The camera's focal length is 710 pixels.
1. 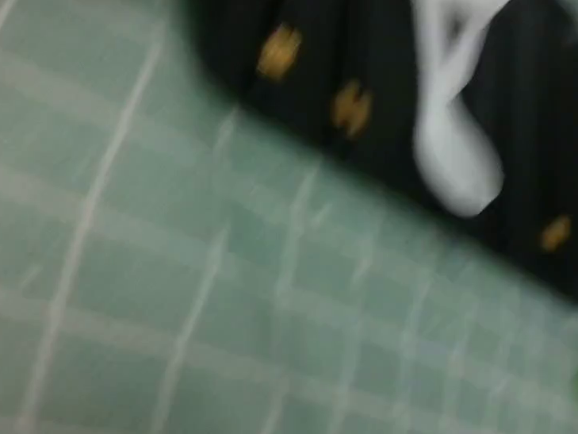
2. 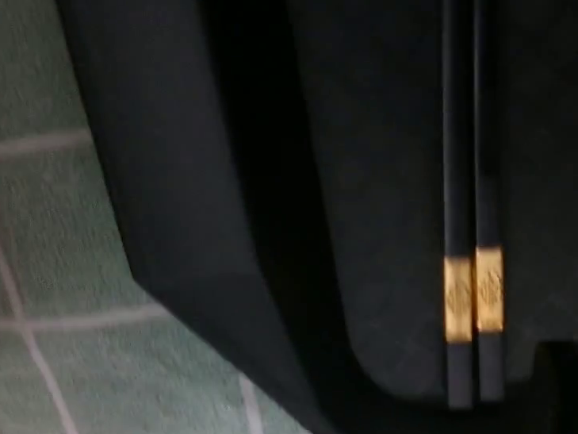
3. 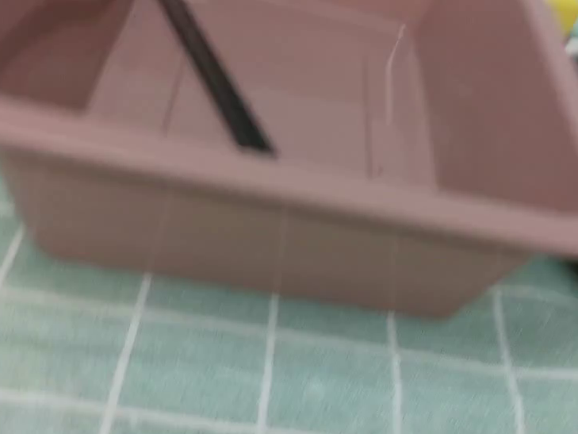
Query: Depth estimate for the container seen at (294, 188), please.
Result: About 19.2 cm
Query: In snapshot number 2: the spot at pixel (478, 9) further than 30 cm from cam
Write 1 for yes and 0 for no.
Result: 0
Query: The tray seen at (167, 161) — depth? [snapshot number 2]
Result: About 12.7 cm
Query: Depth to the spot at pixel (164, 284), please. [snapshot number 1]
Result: About 25.5 cm
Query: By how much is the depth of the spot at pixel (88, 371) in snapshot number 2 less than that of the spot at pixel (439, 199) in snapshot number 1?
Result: 20.6 cm
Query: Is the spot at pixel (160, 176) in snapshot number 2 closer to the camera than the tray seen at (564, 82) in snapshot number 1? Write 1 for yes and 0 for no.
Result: 1
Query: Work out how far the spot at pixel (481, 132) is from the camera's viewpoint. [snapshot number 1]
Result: About 42.6 cm
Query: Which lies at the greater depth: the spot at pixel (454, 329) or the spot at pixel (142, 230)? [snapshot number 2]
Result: The spot at pixel (454, 329)
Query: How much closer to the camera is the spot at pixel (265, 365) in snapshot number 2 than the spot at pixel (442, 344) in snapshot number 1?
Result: 23.1 cm
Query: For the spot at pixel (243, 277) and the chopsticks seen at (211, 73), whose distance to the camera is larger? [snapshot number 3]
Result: The chopsticks seen at (211, 73)
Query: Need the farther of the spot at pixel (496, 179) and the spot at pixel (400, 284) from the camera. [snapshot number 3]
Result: The spot at pixel (496, 179)
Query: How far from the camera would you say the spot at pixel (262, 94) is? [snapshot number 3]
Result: About 36.8 cm
